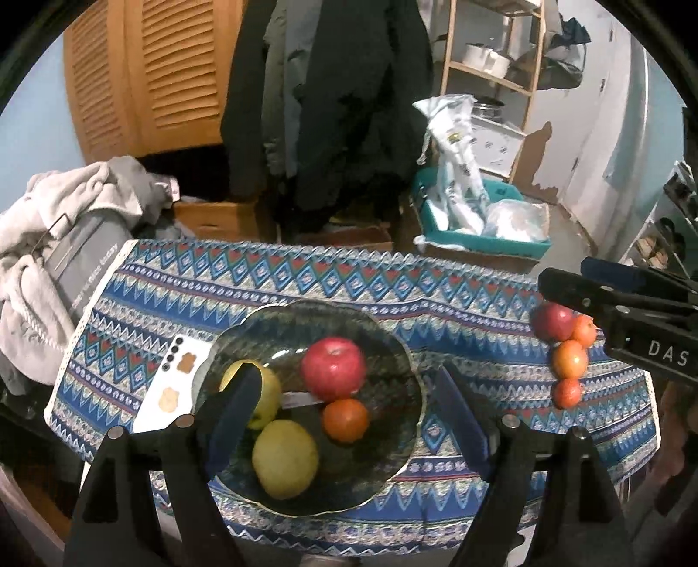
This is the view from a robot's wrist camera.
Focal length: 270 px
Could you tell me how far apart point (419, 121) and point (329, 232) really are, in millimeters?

449 mm

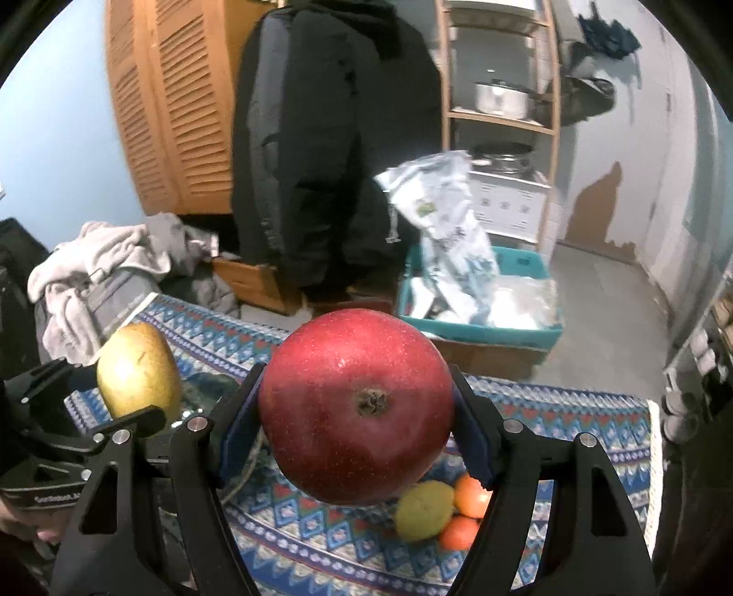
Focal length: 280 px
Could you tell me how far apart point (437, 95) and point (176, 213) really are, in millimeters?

1007 mm

